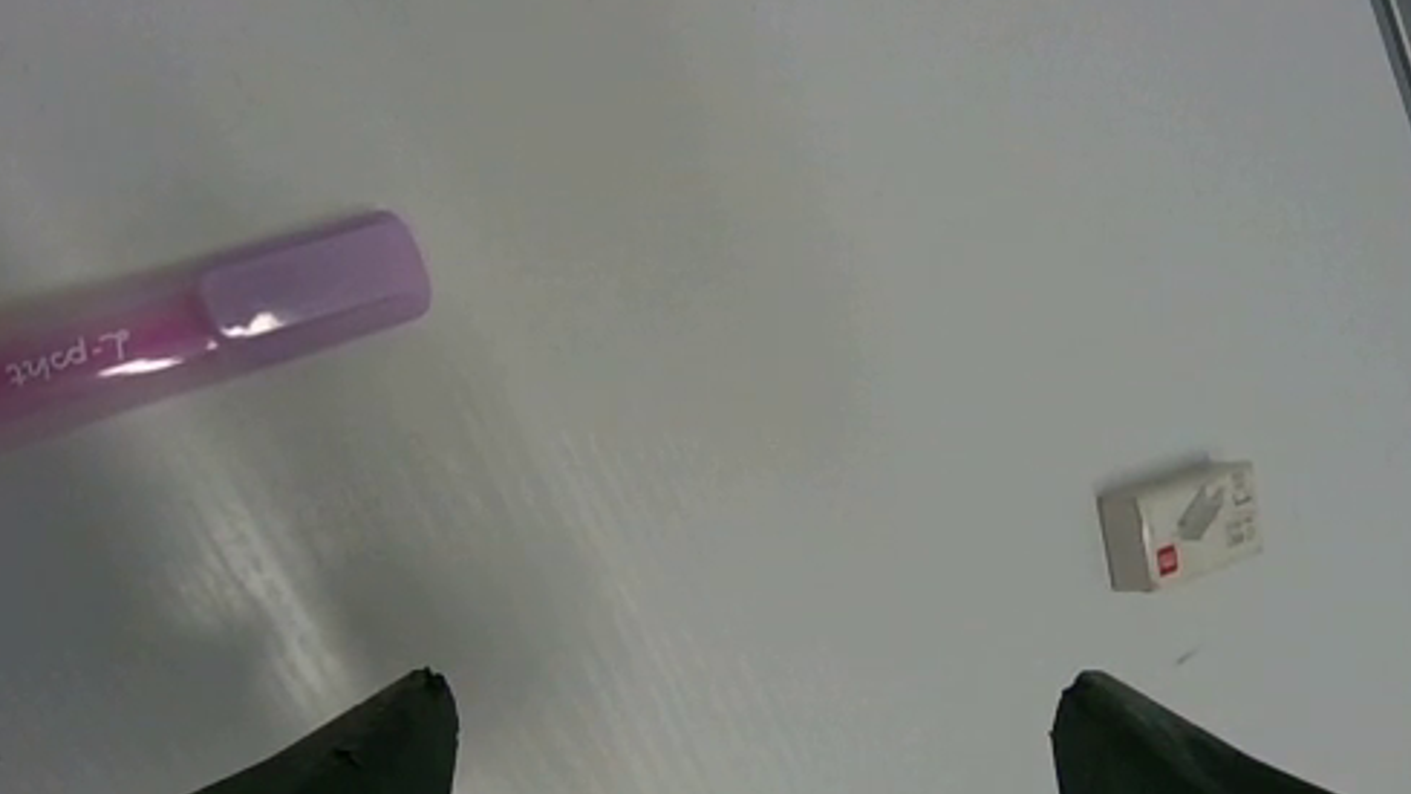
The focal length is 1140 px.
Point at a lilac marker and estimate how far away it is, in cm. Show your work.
Pixel: (163, 333)
Edges: (133, 282), (166, 392)
Size in pixels = √((166 - 133)² + (392 - 282)²) = 115 px
Real size ≈ 2.2 cm
Distance from the camera = focal length · real size / size in pixels = 1140 · 2.2 / 115 = 21.8 cm
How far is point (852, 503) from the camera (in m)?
0.305
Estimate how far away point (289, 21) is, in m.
0.237
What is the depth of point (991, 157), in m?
0.333
